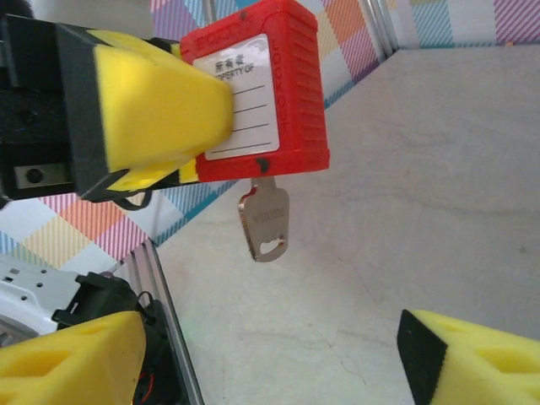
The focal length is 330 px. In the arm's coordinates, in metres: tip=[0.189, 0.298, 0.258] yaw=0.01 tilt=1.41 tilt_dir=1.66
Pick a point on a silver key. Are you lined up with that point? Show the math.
Silver key: pixel (264, 224)
Where the gripper would land, going straight down: below the image
Error right in the image ≈ 0.006 m
Error up in the image ≈ 0.027 m
Image right, in the arm's axes = (cos(yaw), sin(yaw)) = (cos(0.01), sin(0.01)) = (1.000, 0.010)
Image up, in the arm's axes = (-sin(yaw), cos(yaw)) = (-0.010, 1.000)
Move = error right × image right + error up × image up = 0.006 × (1.000, 0.010) + 0.027 × (-0.010, 1.000) = (0.006, 0.027) m
New position = tip + move = (0.189, 0.298) + (0.006, 0.027) = (0.195, 0.325) m
Distance to move = √(0.006² + 0.027²) = 0.028 m
Lined up (within 0.02 m)? 0.028 ≥ 0.02, so no
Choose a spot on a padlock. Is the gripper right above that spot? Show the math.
Padlock: pixel (261, 93)
Where the gripper would land, going straight down: below the image
Error right in the image ≈ 0.024 m
Error up in the image ≈ 0.034 m
Image right, in the arm's axes = (cos(yaw), sin(yaw)) = (cos(0.01), sin(0.01)) = (1.000, 0.010)
Image up, in the arm's axes = (-sin(yaw), cos(yaw)) = (-0.010, 1.000)
Move = error right × image right + error up × image up = 0.024 × (1.000, 0.010) + 0.034 × (-0.010, 1.000) = (0.024, 0.034) m
New position = tip + move = (0.189, 0.298) + (0.024, 0.034) = (0.213, 0.332) m
Distance to move = √(0.024² + 0.034²) = 0.042 m
Lined up (within 0.02 m)? 0.042 ≥ 0.02, so no
